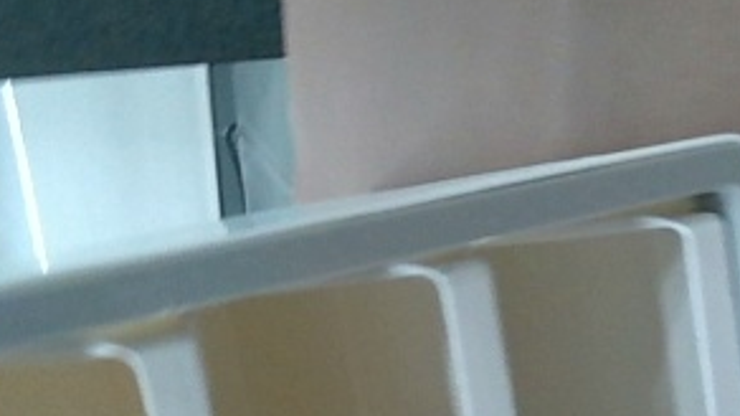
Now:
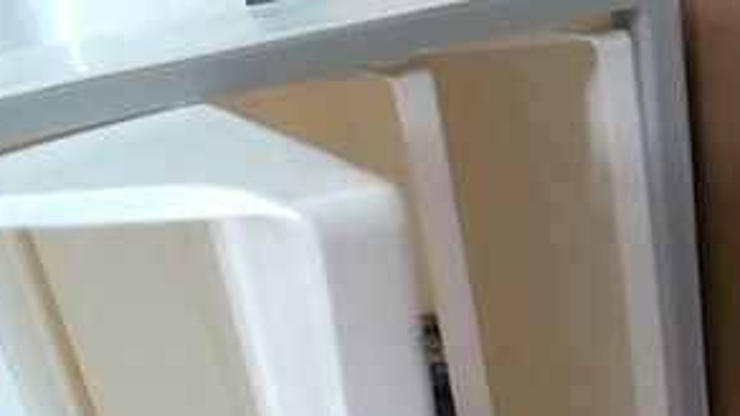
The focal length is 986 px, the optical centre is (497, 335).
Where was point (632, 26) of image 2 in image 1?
[721, 208]
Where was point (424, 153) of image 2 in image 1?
[485, 359]
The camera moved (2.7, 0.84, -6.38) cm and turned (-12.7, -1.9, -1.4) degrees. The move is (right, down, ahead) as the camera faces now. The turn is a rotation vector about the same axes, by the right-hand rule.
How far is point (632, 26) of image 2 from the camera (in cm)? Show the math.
In image 1: (721, 208)
Lens distortion: small
Corrected for the turn = (721, 208) rotated by (12.7, 1.9, 1.4) degrees = (775, -20)
Shift in x = 775 − 632 = 143 px
Pixels from centre = 775 − 497 = 278 px
Depth = (focal length × move right − pixels from centre × move ahead) ÷ shift = (986 × 2.7 − 278 × (-6.38)) ÷ 143 = (2662.2 − (-1773.64)) ÷ 143 = 4435.84 ÷ 143 = 31.0 cm
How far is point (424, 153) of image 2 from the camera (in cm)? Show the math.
In image 1: (485, 359)
Lens distortion: small
Corrected for the turn = (485, 359) rotated by (12.7, 1.9, 1.4) degrees = (520, 138)
Shift in x = 520 − 424 = 96 px
Pixels from centre = 520 − 497 = 23 px
Depth = (focal length × move right − pixels from centre × move ahead) ÷ shift = (986 × 2.7 − 23 × (-6.38)) ÷ 96 = (2662.2 − (-146.74)) ÷ 96 = 2808.94 ÷ 96 = 29.3 cm
